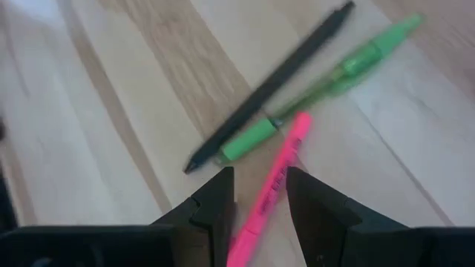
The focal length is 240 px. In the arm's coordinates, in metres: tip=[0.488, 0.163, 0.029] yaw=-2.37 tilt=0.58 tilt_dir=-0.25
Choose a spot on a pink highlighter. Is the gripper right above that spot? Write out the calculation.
Pink highlighter: pixel (271, 185)
Where the gripper would land: (274, 173)
Gap right in the image ≈ -0.002 m
Gap up in the image ≈ -0.006 m
Image right, in the arm's axes = (cos(yaw), sin(yaw)) = (cos(-2.37), sin(-2.37)) = (-0.717, -0.697)
Image up, in the arm's axes = (-sin(yaw), cos(yaw)) = (0.697, -0.717)
Move = gap right × image right + gap up × image up = -0.002 × (-0.717, -0.697) + (-0.006) × (0.697, -0.717) = (-0.003, 0.006) m
Target = tip + move = (0.488, 0.163) + (-0.003, 0.006) = (0.485, 0.169) m
Distance to move = √((-0.003)² + 0.006²) = 0.007 m
Lined up (within 0.02 m)? 0.007 < 0.02, so yes
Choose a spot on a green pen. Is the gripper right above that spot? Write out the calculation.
Green pen: pixel (335, 74)
Where the gripper would land: (274, 173)
Gap right in the image ≈ 0.035 m
Gap up in the image ≈ 0.056 m
Image right, in the arm's axes = (cos(yaw), sin(yaw)) = (cos(-2.37), sin(-2.37)) = (-0.717, -0.697)
Image up, in the arm's axes = (-sin(yaw), cos(yaw)) = (0.697, -0.717)
Move = gap right × image right + gap up × image up = 0.035 × (-0.717, -0.697) + 0.056 × (0.697, -0.717) = (0.014, -0.065) m
Target = tip + move = (0.488, 0.163) + (0.014, -0.065) = (0.502, 0.098) m
Distance to move = √(0.014² + (-0.065)²) = 0.066 m
Lined up (within 0.02 m)? 0.066 ≥ 0.02, so no
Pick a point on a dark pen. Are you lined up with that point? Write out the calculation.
Dark pen: pixel (268, 88)
Where the gripper would land: (274, 173)
Gap right in the image ≈ -0.004 m
Gap up in the image ≈ 0.052 m
Image right, in the arm's axes = (cos(yaw), sin(yaw)) = (cos(-2.37), sin(-2.37)) = (-0.717, -0.697)
Image up, in the arm's axes = (-sin(yaw), cos(yaw)) = (0.697, -0.717)
Move = gap right × image right + gap up × image up = -0.004 × (-0.717, -0.697) + 0.052 × (0.697, -0.717) = (0.039, -0.034) m
Target = tip + move = (0.488, 0.163) + (0.039, -0.034) = (0.527, 0.129) m
Distance to move = √(0.039² + (-0.034)²) = 0.052 m
Lined up (within 0.02 m)? 0.052 ≥ 0.02, so no
